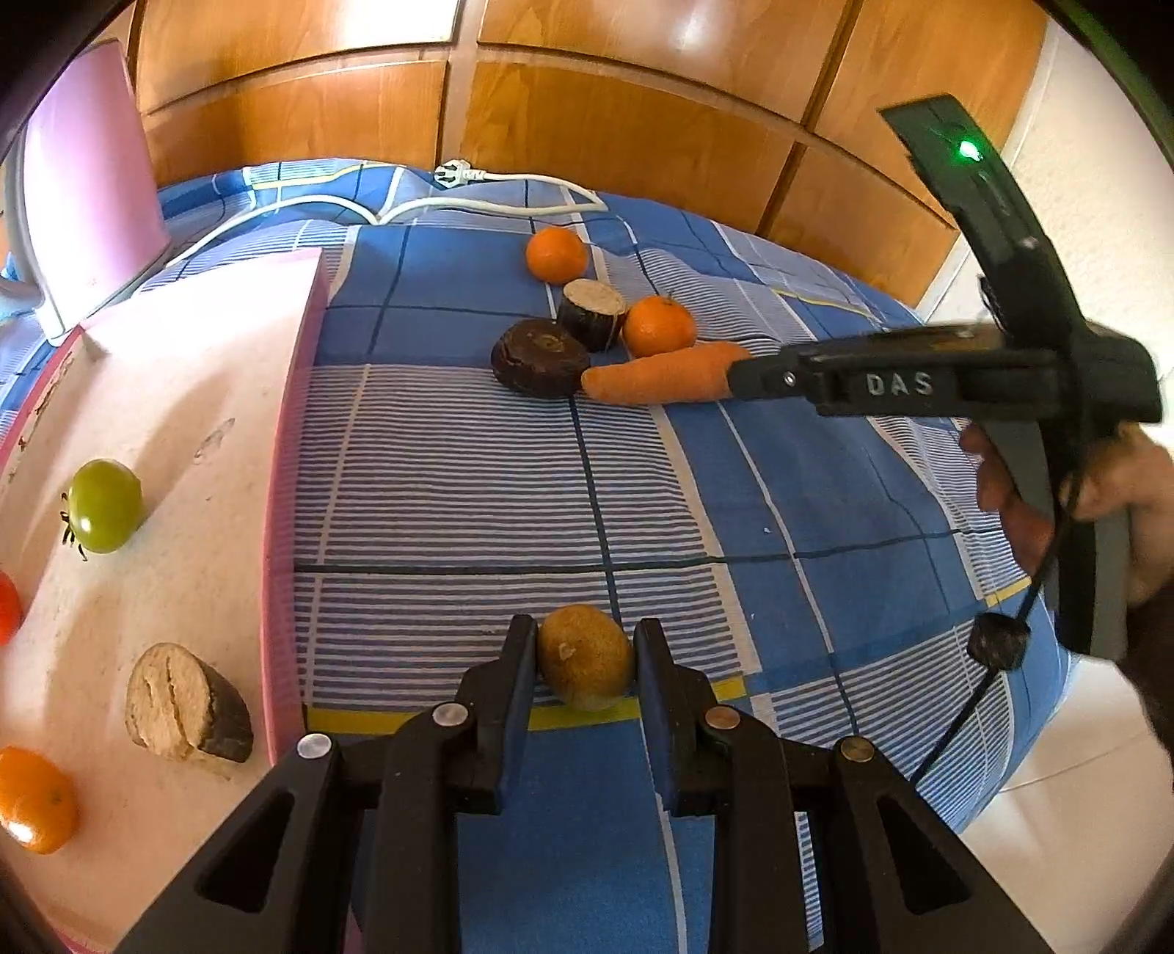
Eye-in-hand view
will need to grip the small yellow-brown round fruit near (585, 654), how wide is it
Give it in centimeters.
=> Approx. 2.8 centimeters.
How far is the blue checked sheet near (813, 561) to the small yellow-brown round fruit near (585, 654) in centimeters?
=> Approx. 11.1 centimeters.
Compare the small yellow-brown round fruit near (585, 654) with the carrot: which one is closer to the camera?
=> The small yellow-brown round fruit.
